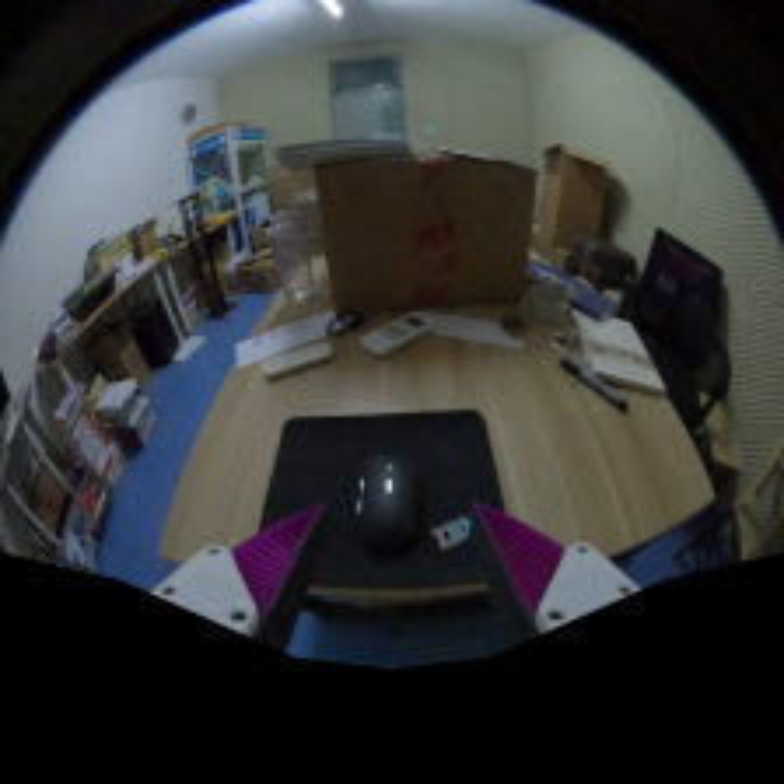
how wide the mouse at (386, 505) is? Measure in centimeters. 5.5
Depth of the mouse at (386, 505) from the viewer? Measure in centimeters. 26.1
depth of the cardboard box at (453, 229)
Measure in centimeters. 48.6
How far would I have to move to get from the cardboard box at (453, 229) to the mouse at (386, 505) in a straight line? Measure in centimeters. 46.6
